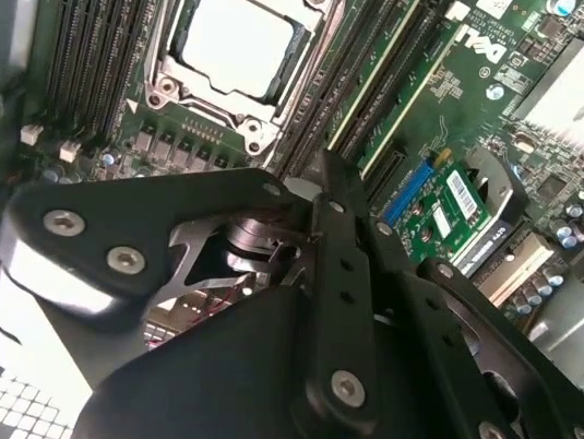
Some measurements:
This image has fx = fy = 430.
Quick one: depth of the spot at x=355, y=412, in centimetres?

Roughly 6 centimetres from the viewpoint.

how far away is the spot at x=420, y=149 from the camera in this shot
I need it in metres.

0.23 metres, roughly.

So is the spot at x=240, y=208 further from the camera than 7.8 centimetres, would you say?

yes

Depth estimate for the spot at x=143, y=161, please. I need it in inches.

Roughly 9 inches from the viewpoint.

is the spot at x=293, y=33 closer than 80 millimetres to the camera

no

